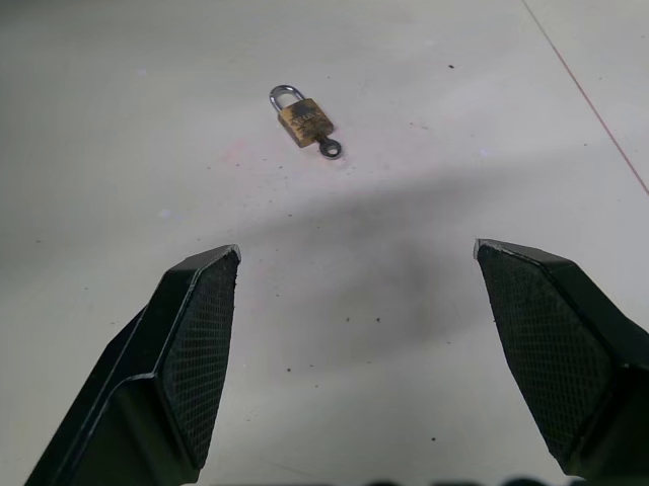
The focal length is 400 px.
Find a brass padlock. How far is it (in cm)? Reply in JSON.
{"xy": [302, 118], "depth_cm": 21.9}
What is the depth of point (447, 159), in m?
0.224
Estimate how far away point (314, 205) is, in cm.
20.5
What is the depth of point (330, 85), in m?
0.239
